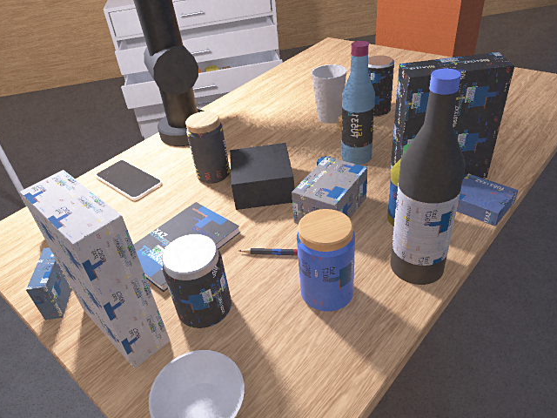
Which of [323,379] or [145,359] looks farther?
[145,359]

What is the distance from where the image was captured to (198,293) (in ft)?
1.930

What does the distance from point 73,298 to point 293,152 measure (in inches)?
20.55

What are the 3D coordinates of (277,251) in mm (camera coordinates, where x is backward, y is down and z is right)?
(-735, 68, -2)

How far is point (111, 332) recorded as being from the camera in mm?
573

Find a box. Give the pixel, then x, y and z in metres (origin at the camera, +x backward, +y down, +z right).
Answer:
(49,286), at (-0.641, 0.113, -0.333)

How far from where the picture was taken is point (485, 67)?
0.725 meters

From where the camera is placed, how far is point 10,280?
29.22 inches

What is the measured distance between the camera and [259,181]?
2.646 feet

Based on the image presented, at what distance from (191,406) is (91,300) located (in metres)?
0.179

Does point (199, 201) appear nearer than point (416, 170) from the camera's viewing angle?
No

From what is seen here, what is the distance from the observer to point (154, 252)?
74.8 cm

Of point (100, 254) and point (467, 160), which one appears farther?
point (467, 160)

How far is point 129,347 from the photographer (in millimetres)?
571

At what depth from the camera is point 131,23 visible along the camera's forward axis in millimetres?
2182

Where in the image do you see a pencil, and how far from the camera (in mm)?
(271, 251), 736 mm

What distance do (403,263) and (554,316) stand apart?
1.048 m

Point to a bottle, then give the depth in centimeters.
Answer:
(358, 108), 84.5 centimeters

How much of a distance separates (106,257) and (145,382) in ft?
0.637

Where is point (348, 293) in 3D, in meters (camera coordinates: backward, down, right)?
(-0.634, 0.117, 0.096)
